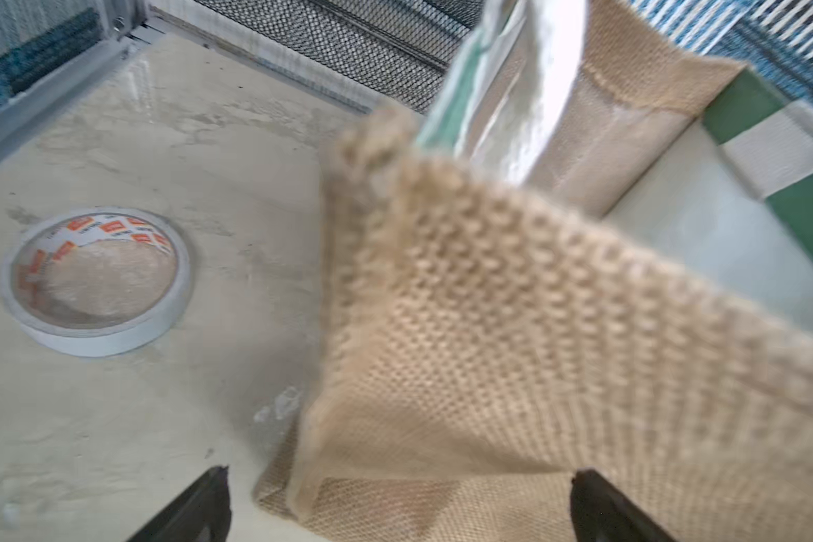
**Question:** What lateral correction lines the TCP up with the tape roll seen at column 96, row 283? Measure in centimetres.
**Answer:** 20.0 to the left

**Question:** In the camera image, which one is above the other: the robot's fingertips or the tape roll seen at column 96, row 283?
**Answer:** the tape roll seen at column 96, row 283

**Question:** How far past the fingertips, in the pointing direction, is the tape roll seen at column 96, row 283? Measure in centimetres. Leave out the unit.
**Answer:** 14.1

